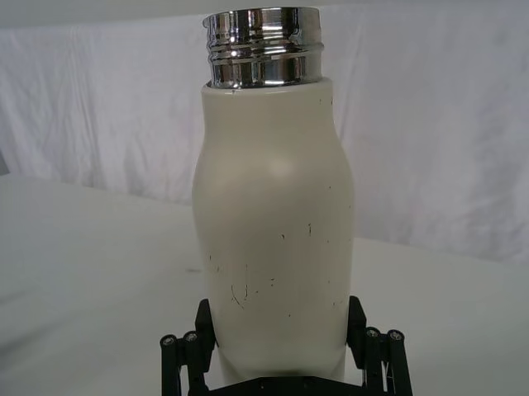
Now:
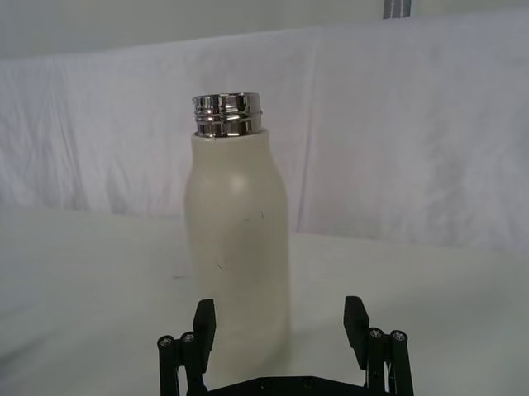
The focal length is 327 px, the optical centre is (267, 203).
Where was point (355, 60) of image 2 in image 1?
[405, 44]
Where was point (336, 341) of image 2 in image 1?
hidden
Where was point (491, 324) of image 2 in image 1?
out of view
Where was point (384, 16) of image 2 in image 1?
out of view
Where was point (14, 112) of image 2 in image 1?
[36, 82]
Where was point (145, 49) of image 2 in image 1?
[173, 20]
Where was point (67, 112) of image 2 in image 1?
[88, 85]
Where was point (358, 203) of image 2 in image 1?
[391, 204]
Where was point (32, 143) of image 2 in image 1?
[52, 114]
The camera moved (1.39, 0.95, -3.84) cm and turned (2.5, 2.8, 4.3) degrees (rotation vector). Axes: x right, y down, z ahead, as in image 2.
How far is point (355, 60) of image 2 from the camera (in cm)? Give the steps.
Match in image 1: (405, 44)
Lens distortion: small
With the camera's turn undone = (405, 44) rotated by (-2.5, -2.8, -4.3) degrees = (373, 55)
Parallax in x = 373 − 355 = 18 px
Pixels from centre = 373 − 267 = 106 px
Depth = (focal length × move right − pixels from centre × move ahead) / parallax = (327 × 1.39 − 106 × (-3.84)) / 18 = (454.53 − (-407.04)) / 18 = 861.57 / 18 = 47.9 cm
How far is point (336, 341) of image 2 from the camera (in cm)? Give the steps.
Match in image 1: hidden, so can't triangulate
Depth by eye ≈ 31.1 cm
